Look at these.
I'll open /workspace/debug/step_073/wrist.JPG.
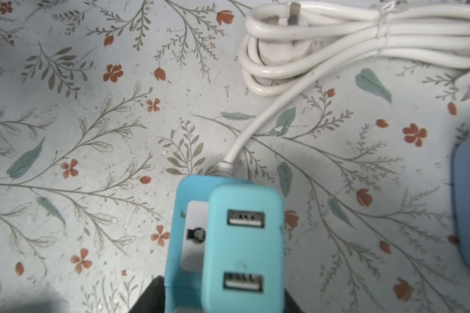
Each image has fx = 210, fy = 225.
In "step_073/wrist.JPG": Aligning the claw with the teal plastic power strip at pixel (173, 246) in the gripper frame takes 2 centimetres to the left and 0 centimetres up.
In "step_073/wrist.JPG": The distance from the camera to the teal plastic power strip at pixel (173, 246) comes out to 11 centimetres.
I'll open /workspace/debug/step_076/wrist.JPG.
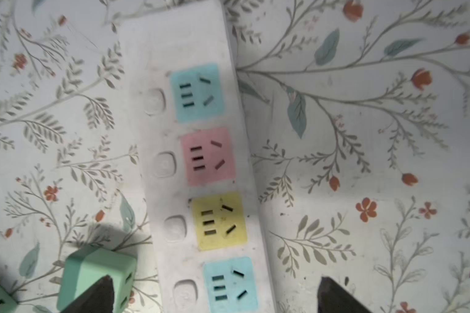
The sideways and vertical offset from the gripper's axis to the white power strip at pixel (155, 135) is 4 centimetres to the left and 4 centimetres up.
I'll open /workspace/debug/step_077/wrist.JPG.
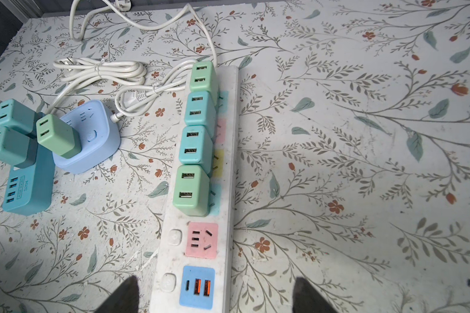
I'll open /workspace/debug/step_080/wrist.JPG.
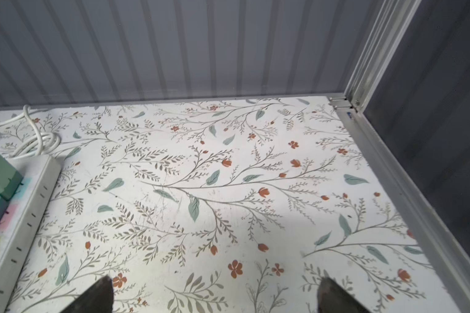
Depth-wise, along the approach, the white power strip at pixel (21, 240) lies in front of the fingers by 12 centimetres.
